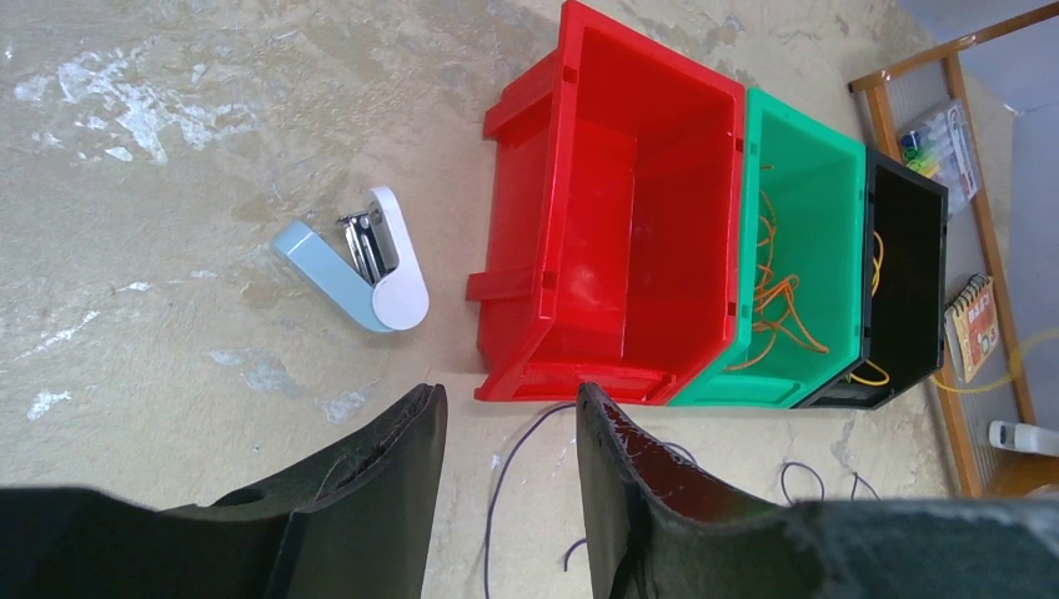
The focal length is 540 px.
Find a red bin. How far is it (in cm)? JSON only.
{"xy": [605, 286], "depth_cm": 33.4}
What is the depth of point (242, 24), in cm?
23.4
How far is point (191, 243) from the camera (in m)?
0.22
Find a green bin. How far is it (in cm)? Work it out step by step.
Position in the image: (811, 181)
Edges: (757, 406), (827, 128)
Apparent size = sqrt((827 - 757)**2 + (406 - 128)**2) = 287 px
Physical size ~ 18.3 cm
Depth = focal length * physical size / apparent size = 540 * 18.3 / 287 = 34.4 cm
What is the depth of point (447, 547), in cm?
27.7
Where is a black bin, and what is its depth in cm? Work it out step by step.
Position in the image: (906, 196)
Edges: (863, 408), (926, 178)
Apparent size = sqrt((926 - 863)**2 + (408 - 178)**2) = 238 px
Physical size ~ 18.2 cm
Depth = focal length * physical size / apparent size = 540 * 18.2 / 238 = 41.3 cm
